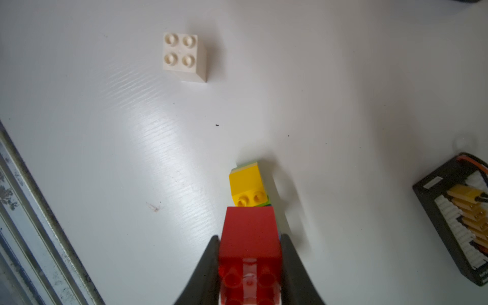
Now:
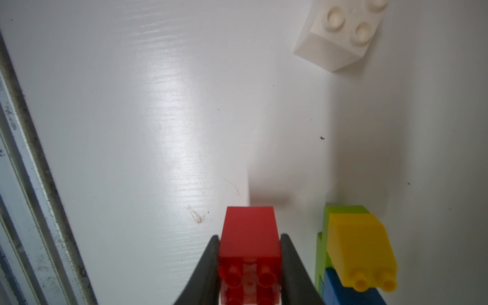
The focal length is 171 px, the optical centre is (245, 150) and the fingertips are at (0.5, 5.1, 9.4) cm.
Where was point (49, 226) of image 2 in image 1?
[56, 247]
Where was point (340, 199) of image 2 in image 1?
[244, 158]
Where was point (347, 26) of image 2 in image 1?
[179, 60]
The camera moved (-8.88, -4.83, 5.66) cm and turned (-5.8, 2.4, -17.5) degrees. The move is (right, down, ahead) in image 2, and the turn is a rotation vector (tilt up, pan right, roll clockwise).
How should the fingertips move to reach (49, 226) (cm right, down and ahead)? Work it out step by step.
Match in image 1: (56, 247)
Lens distortion: small
Corrected for the turn = (56, 247) rotated by (5.8, -2.4, 17.5) degrees = (28, 168)
Disparity in y = 168 − 226 = -58 px
Pixels from centre = 168 − 150 = 18 px
Depth = (focal length × move down − pixels from centre × move ahead) ÷ disparity = (171 × (-4.83) − 18 × 5.66) ÷ (-58) = (-825.93 − 101.88) ÷ (-58) = -927.81 ÷ (-58) = 16.0 cm
Right of the camera ≈ -18.3 cm
Down from the camera ≈ 6.6 cm
Offset = (right, down, depth) − fingertips = (-18.3, 6.6, 16.0) − (0.5, 5.1, 9.4) = (-18.8, 1.5, 6.6) cm
Between the fingers? no
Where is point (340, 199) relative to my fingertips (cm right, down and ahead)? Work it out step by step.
Match in image 1: (244, 158)
Lens distortion: small
Corrected for the turn = (244, 158) rotated by (5.8, -2.4, 17.5) degrees = (237, 139)
Disparity in x = 237 − 340 = -103 px
Pixels from centre = 237 − 245 = -8 px
Depth = (focal length × move right − pixels from centre × move ahead) ÷ disparity = (171 × (-8.88) − (-8) × 5.66) ÷ (-103) = (-1518.48 − (-45.28)) ÷ (-103) = -1473.2 ÷ (-103) = 14.3 cm
Right of the camera ≈ 8.0 cm
Down from the camera ≈ 3.8 cm
Offset = (right, down, depth) − fingertips = (8.0, 3.8, 14.3) − (0.5, 5.1, 9.4) = (7.5, -1.3, 4.9) cm
Between the fingers? no
